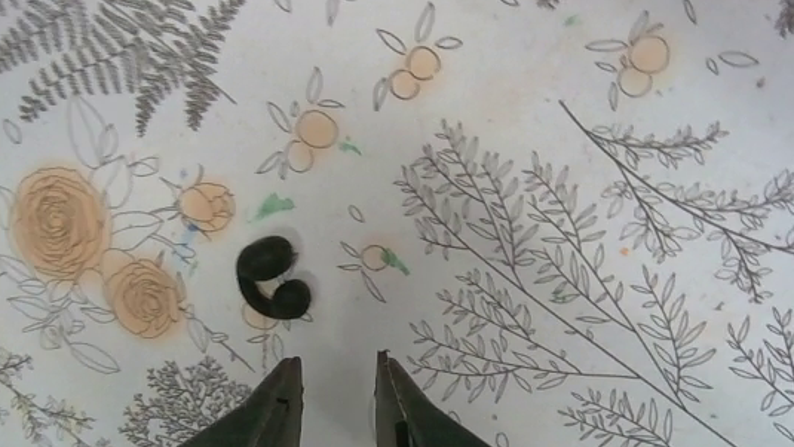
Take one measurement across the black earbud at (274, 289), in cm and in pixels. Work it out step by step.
Real size ≈ 2.6 cm
Edge pixels: (256, 240), (285, 318)
Apparent size = sqrt((285 - 256)^2 + (318 - 240)^2) = 83 px
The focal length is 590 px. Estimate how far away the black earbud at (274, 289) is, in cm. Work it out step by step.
Depth = focal length * real size / apparent size = 590 * 2.6 / 83 = 18.5 cm
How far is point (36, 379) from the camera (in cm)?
21.5
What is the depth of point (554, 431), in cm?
17.6
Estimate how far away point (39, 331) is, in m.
0.21
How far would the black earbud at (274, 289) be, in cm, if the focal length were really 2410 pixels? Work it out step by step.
Depth = focal length * real size / apparent size = 2410 * 2.6 / 83 = 75.5 cm
